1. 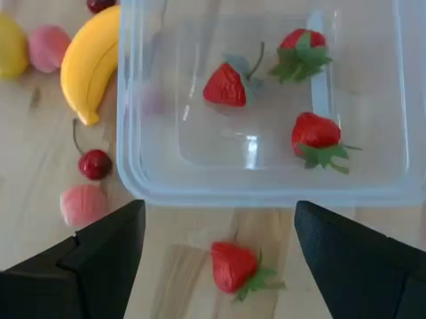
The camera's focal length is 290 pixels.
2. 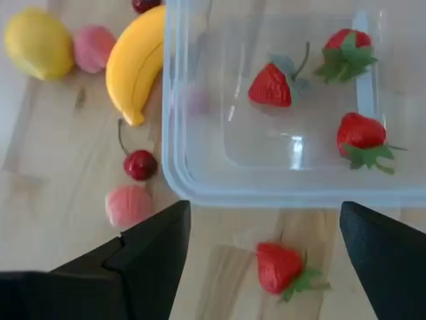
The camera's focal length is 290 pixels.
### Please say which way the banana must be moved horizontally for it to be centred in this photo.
Right.

